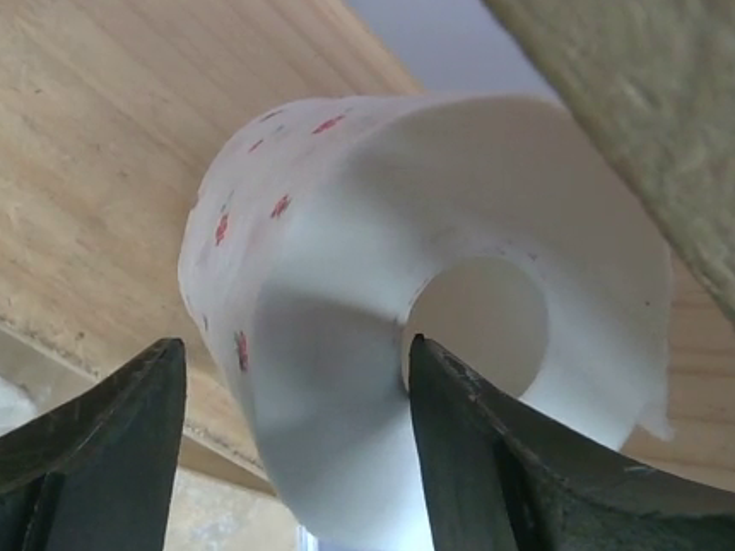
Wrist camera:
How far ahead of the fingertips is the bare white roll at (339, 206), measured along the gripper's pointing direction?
Approximately 1.7 cm.
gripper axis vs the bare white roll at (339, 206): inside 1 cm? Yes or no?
No.
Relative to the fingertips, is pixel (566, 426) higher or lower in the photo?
Lower.
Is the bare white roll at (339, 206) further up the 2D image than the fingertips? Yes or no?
Yes.
